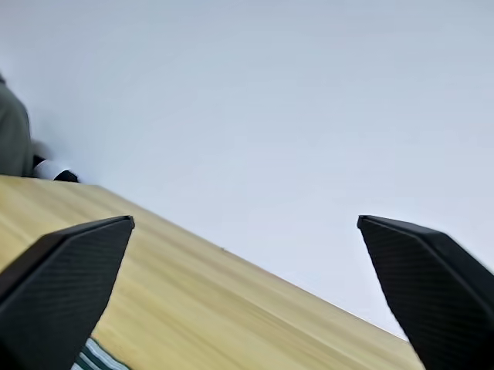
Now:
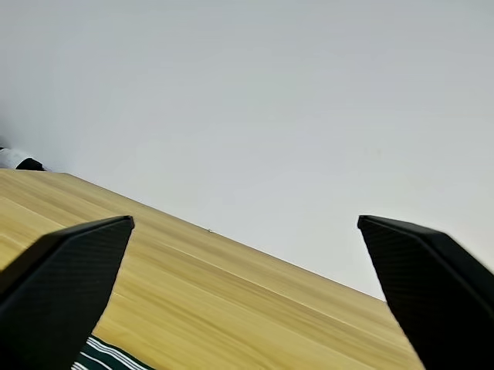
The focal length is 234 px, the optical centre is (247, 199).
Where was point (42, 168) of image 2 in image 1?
[76, 180]
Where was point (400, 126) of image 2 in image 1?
[420, 158]
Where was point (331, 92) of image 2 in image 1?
[349, 122]
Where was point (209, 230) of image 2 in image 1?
[223, 249]
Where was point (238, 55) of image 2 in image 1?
[260, 85]
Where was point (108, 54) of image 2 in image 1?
[143, 80]
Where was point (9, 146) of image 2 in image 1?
[50, 158]
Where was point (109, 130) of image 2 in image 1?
[139, 148]
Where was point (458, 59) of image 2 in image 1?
[482, 95]
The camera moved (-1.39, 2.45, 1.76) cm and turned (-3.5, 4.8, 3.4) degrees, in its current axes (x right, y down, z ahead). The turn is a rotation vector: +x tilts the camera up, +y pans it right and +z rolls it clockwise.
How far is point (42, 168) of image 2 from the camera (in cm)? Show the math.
In image 1: (76, 180)
Lens distortion: small
Corrected for the turn = (76, 180) rotated by (3.5, -4.8, -3.4) degrees = (41, 175)
Shift in y = 175 - 168 = 7 px, too small to triangulate
Depth by eye ≈ 98.3 cm
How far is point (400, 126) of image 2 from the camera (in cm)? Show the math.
In image 1: (420, 158)
Lens distortion: small
Corrected for the turn = (420, 158) rotated by (3.5, -4.8, -3.4) degrees = (390, 137)
Shift in y = 137 - 126 = 11 px
Pixels from centre = 137 - 199 = -62 px
Depth = (focal length · move down - pixels from centre · move ahead) / shift = (234 · 2.45 - (-62) · 1.76) / 11 = (573.3 - (-109.12)) / 11 = 682.42 / 11 = 62.0 cm
